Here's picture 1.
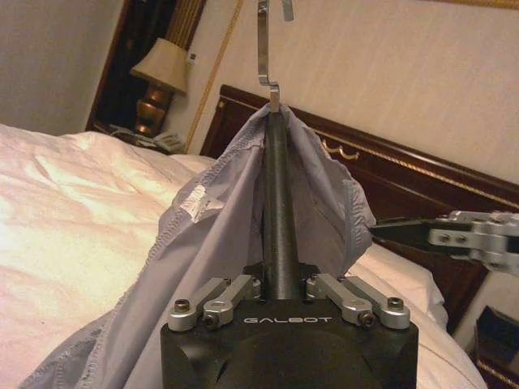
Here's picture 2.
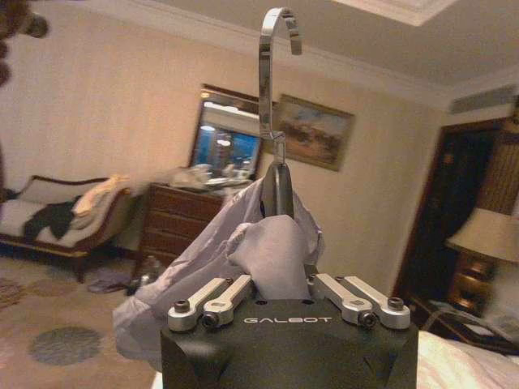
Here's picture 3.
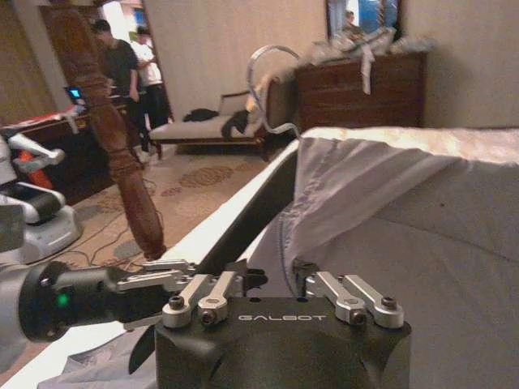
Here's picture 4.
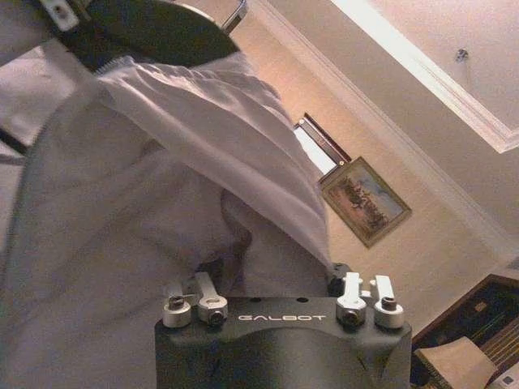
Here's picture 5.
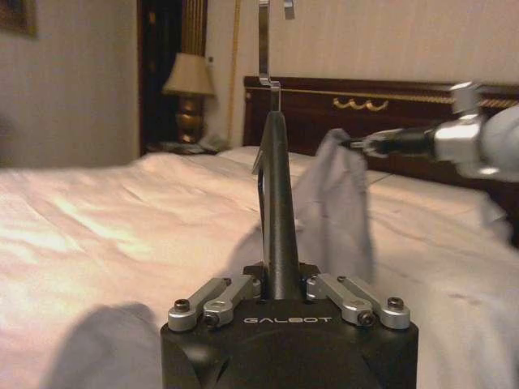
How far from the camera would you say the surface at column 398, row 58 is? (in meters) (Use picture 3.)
It's roughly 2.71 metres from the lens.
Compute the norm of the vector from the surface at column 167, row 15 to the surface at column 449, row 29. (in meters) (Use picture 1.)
Roughly 2.51 metres in a straight line.
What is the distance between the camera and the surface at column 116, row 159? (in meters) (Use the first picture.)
Close to 1.36 metres.
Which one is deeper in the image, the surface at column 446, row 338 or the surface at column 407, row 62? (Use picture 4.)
The surface at column 446, row 338, by depth.
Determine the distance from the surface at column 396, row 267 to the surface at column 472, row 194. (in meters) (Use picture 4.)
They're about 1.08 metres apart.
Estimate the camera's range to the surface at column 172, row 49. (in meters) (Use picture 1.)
That's 2.38 metres.
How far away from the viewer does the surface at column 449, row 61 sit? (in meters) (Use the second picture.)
Roughly 2.81 metres from the viewpoint.
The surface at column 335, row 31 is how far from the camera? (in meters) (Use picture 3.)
It's 3.25 metres away.
